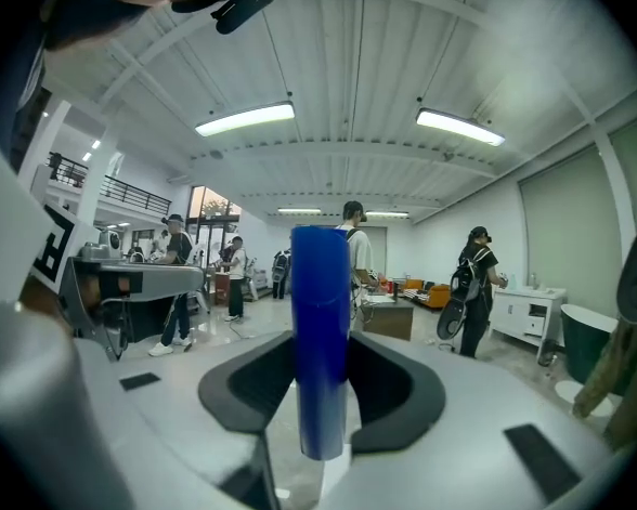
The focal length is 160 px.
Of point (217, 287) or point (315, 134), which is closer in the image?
point (315, 134)

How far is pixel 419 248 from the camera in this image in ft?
15.59

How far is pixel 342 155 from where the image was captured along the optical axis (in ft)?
7.14

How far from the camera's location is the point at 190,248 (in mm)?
1781

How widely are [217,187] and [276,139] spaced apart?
6.895 ft

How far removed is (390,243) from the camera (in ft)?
17.01

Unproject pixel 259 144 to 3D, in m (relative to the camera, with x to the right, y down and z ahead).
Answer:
(-0.931, -1.736, 2.199)

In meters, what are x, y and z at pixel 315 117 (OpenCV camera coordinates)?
(-0.037, -1.726, 1.690)

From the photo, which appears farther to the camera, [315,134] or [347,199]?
[347,199]

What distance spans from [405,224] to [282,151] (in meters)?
4.49

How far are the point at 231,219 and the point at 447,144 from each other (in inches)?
246.75

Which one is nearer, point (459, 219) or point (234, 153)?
point (234, 153)

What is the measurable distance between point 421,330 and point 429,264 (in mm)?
2609

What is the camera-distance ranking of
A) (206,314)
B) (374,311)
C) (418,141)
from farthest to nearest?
(206,314)
(418,141)
(374,311)

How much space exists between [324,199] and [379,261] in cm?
278.3

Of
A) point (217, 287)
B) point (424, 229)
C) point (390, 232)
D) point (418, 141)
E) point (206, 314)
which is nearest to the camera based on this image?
point (418, 141)

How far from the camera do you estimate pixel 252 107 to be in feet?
4.09

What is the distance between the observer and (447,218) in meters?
3.56

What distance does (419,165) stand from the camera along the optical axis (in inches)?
95.22

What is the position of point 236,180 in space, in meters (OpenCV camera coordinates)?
(-1.867, -1.703, 3.312)

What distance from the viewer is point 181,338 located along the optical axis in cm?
159.2

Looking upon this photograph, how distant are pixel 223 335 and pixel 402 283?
508.4 cm

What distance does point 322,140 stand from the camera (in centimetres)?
212.2
